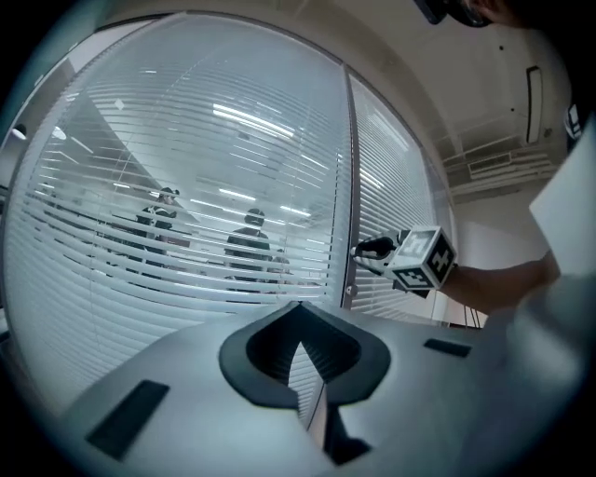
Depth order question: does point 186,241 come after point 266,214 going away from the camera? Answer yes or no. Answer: no
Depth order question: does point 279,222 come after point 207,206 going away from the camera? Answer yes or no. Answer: yes
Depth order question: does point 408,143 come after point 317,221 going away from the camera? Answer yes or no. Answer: yes
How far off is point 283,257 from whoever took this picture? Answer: Approximately 274 mm.
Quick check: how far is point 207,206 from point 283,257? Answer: ~169 mm
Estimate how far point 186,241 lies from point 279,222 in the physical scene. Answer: I'd say 171 mm.
